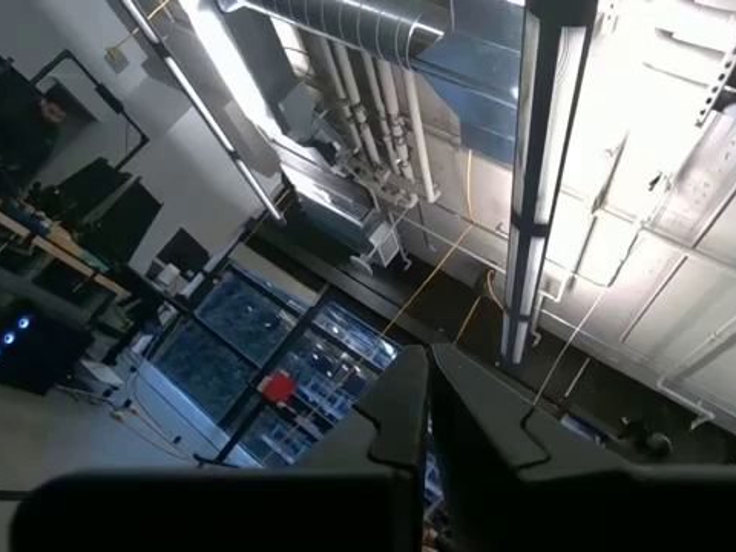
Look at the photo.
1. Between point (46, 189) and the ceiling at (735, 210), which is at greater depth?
point (46, 189)
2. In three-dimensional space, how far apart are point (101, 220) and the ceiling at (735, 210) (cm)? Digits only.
384.7
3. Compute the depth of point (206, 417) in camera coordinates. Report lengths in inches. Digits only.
165.5
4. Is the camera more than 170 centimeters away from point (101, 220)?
yes
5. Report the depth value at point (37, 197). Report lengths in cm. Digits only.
331.2
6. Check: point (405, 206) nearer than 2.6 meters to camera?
no
